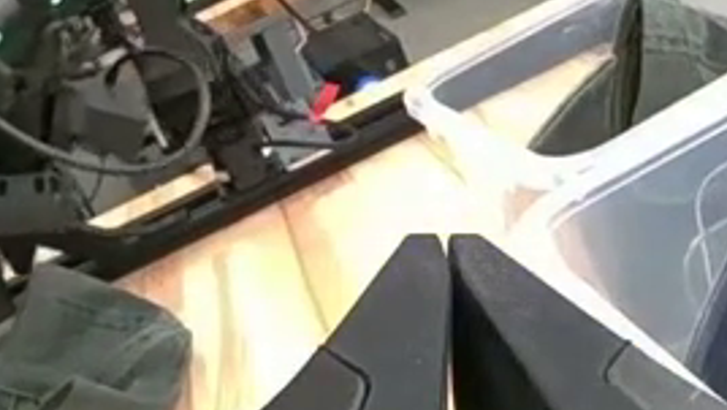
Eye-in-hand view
> How far is the spot at pixel column 663, row 294 from me, looking through this camera, in inches? Return JSON.
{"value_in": 14.4}
> How far is the spot at pixel column 39, row 107 from me, looking through this camera, in inches? Return JSON.
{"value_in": 22.1}
> How far is the spot at pixel column 33, row 319 from me, looking through this camera, in inches? Return JSON.
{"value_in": 25.5}
> How far is the spot at pixel column 617, row 343 from me, looking through this camera, in inches? Return JSON.
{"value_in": 3.0}
> How far is the spot at pixel column 283, row 302 from me, looking through this camera, in inches? Return JSON.
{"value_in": 25.5}
> How far is the spot at pixel column 603, row 283 from me, looking through this camera, in inches? Return JSON.
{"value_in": 13.9}
> Straight-line distance, the spot at pixel column 603, row 283 to the spot at pixel column 283, row 302, in inches? Return JSON.
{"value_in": 13.2}
> Guess how far the spot at pixel column 478, row 348 is from the lens. (in inches) Return JSON.
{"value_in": 3.5}
